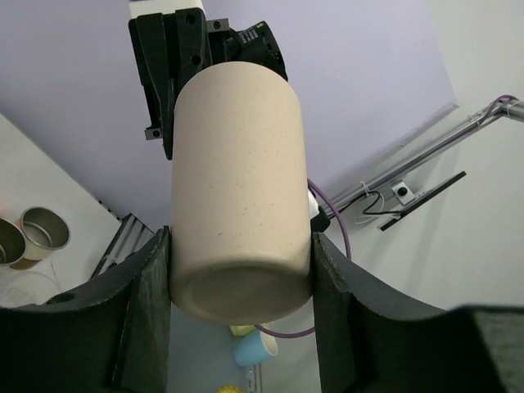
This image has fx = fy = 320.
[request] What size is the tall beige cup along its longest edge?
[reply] 131 millimeters
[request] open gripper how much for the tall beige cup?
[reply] 62 millimeters
